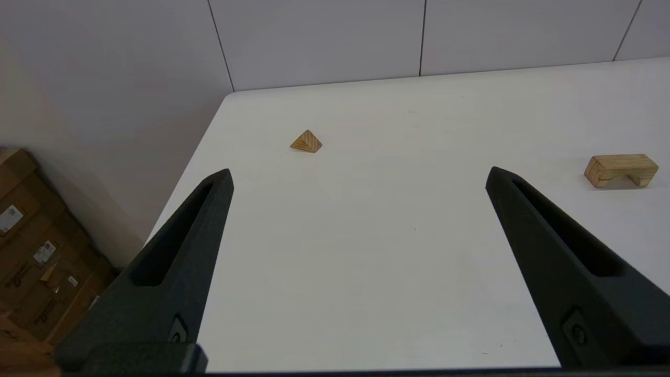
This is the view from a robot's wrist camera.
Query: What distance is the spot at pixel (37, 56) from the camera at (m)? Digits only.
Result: 0.676
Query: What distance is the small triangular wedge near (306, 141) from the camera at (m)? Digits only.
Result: 0.530
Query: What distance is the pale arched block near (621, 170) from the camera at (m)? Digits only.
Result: 0.401
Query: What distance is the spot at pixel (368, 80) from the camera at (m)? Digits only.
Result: 0.724
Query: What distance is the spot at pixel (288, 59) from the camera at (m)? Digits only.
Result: 0.695
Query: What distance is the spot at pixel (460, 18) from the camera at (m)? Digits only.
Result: 0.650
